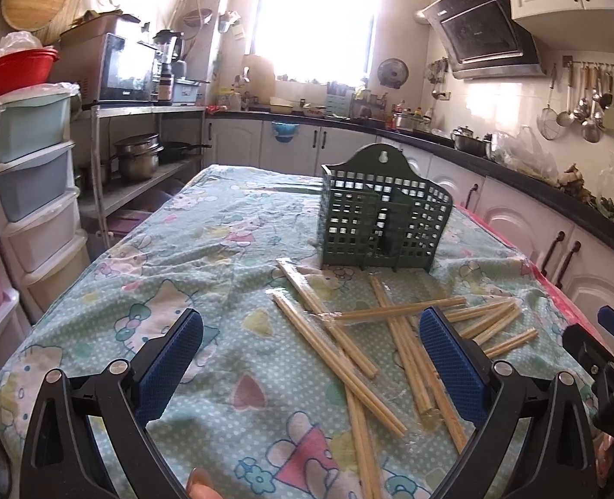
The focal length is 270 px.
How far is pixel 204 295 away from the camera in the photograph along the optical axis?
10.41 inches

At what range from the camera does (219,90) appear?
195.6 cm

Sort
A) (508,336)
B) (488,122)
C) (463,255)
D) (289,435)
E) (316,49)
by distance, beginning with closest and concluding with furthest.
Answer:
(289,435) → (508,336) → (463,255) → (488,122) → (316,49)

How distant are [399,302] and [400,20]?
278.3 centimetres

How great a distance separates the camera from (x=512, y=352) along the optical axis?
0.218 meters

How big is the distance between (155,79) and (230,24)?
4.349ft

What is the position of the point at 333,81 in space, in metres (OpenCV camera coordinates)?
(0.239, -1.517, 2.056)

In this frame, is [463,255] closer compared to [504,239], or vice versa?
[463,255]

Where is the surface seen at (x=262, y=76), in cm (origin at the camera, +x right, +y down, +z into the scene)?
(-39.3, -153.2, 198.4)

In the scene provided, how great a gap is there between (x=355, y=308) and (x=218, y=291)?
0.149 metres

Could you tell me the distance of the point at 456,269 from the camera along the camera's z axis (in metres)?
0.377

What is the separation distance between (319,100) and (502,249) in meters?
2.126

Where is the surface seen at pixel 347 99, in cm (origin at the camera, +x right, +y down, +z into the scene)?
(36.1, -134.5, 210.4)

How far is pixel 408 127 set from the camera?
1654 millimetres

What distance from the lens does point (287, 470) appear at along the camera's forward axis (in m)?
0.126

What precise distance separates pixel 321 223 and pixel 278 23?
8.341ft

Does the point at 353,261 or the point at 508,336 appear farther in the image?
the point at 353,261

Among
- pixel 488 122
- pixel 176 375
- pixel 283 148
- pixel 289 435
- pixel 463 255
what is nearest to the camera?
pixel 176 375

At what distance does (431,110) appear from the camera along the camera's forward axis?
176.8 cm

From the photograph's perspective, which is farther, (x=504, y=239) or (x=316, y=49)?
(x=316, y=49)

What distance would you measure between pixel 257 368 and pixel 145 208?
4.612ft

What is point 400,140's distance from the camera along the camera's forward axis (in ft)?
4.522

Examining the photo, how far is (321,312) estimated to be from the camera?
26.1 cm
